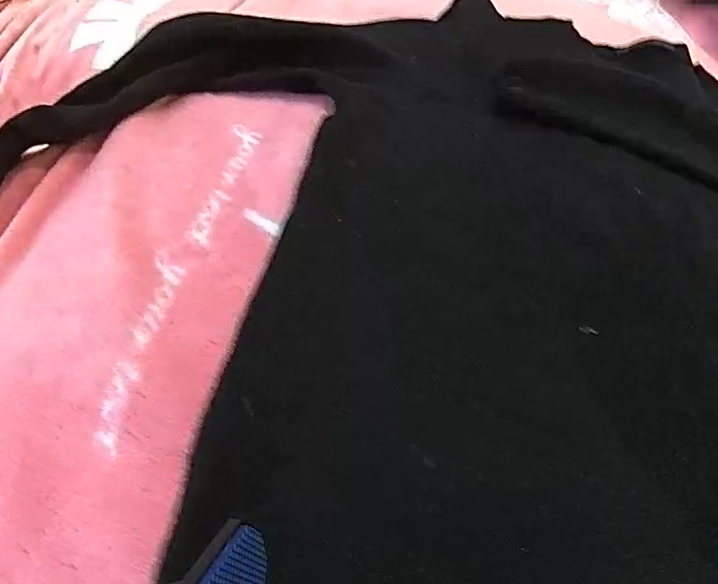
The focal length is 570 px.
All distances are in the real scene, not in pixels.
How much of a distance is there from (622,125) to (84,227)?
0.312 metres

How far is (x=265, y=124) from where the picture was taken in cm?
32.2

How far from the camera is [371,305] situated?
21.7 cm

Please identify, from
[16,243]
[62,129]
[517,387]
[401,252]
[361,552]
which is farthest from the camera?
[62,129]

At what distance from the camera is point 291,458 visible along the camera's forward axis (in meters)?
0.176

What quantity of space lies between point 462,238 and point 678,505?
14.0cm

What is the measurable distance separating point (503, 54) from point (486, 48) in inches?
0.52

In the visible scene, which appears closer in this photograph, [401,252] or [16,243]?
[401,252]

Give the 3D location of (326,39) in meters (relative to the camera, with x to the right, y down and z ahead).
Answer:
(-0.028, -0.162, 0.344)

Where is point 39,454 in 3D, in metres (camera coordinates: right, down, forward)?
(-0.128, 0.056, 0.191)

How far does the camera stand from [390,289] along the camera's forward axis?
222 mm

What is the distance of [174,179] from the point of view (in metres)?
0.292

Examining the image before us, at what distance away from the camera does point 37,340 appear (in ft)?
0.748

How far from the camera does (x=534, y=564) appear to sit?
0.509 feet

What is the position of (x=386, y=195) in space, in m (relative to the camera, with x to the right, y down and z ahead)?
(0.011, -0.044, 0.257)

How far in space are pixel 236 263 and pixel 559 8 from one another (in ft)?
1.519

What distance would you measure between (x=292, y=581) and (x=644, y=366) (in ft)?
0.508

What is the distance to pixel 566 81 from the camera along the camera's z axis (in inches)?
13.53

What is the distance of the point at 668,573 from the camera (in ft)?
0.497

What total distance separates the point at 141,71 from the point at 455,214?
25.1cm

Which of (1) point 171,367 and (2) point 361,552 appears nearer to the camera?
(2) point 361,552

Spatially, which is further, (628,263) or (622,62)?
(622,62)

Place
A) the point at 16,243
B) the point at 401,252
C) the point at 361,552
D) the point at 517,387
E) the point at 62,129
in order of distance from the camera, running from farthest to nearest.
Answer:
the point at 62,129 > the point at 16,243 > the point at 401,252 > the point at 517,387 > the point at 361,552
